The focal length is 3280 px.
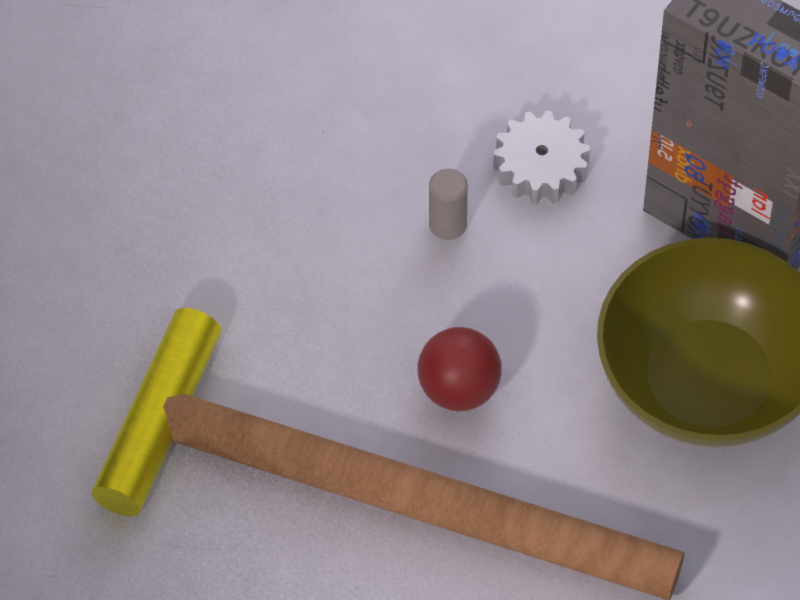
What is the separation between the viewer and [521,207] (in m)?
1.74

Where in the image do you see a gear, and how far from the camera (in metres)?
[541,157], 1.739 metres

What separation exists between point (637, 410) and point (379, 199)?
20.3 centimetres

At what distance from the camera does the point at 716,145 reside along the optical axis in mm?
1645

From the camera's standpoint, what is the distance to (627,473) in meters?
1.66

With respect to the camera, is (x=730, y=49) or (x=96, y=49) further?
(x=96, y=49)

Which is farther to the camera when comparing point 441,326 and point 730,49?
point 441,326

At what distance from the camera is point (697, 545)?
1636mm

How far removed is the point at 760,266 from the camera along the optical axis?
1.68 m

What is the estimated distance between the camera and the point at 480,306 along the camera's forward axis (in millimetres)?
1708

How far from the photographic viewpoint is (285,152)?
1759 mm

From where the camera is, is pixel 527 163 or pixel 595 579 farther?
pixel 527 163

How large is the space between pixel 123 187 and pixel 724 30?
35.5 cm

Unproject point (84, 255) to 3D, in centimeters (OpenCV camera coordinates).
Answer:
(-16.6, -2.3, 172.6)

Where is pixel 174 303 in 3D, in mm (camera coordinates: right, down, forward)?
(-117, 2, 1710)

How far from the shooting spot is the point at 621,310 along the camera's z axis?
1677 millimetres

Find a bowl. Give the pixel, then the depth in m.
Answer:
(705, 341), 1.692 m

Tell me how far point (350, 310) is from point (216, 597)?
0.582 feet

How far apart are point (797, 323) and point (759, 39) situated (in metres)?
0.17
